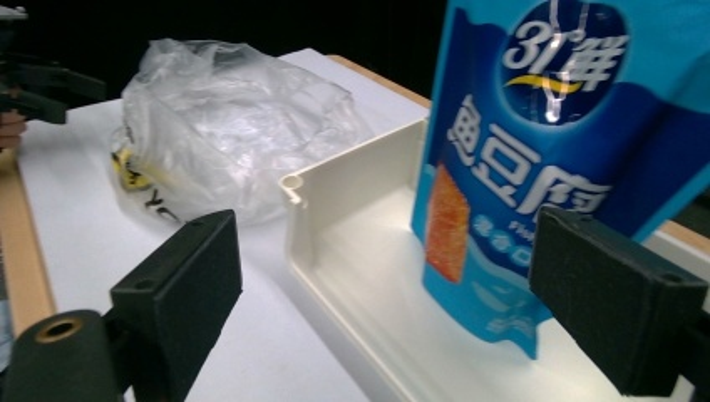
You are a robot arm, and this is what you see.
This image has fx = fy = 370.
Prompt: Estimate the true distance between pixel (270, 360) and the blue snack pouch at (536, 168). Give it in cm. Roughly is fine. Write numbers in words.
Response: Twenty-two centimetres

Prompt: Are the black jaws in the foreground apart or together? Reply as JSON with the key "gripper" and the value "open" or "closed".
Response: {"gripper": "open"}

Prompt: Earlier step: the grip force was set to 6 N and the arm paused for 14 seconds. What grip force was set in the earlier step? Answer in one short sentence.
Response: The grip force was set to 6 N.

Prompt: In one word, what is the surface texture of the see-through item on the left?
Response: Crinkled

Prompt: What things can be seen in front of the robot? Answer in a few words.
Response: blue snack pouch, white tray, clear plastic bag, white table

